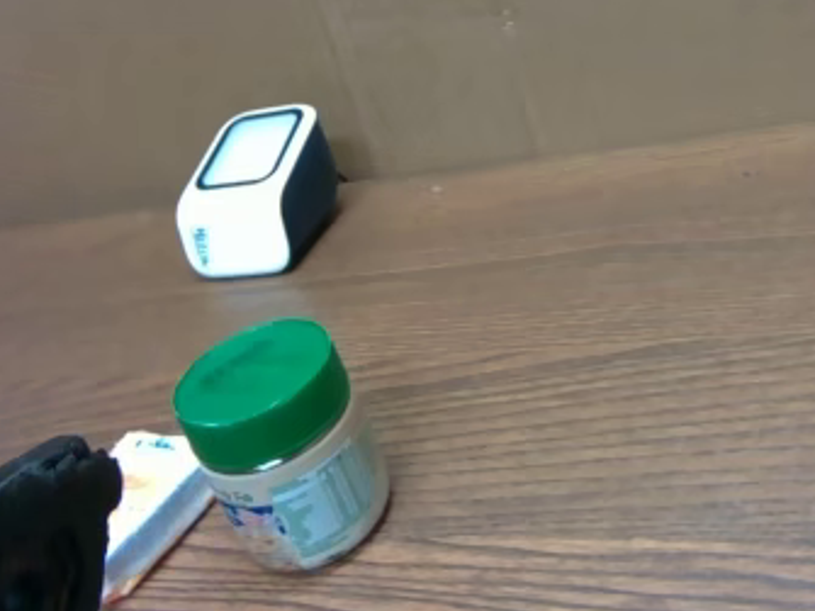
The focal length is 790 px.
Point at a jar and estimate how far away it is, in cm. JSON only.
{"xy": [268, 410], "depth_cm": 29.1}
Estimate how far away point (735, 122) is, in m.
0.615
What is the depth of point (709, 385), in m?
0.370
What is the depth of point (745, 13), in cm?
57.4
